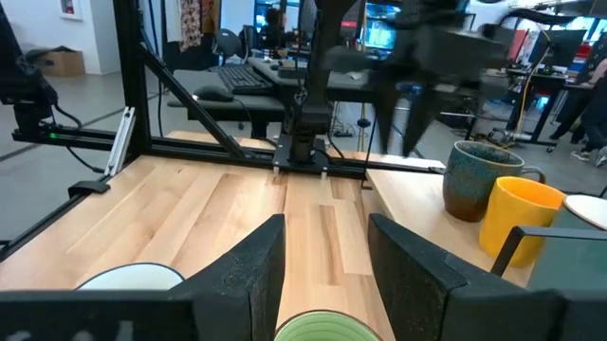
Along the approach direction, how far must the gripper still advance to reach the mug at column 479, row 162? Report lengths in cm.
34.1
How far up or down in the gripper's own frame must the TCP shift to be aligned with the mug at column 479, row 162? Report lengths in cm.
down by 9.2
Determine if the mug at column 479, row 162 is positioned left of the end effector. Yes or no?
no
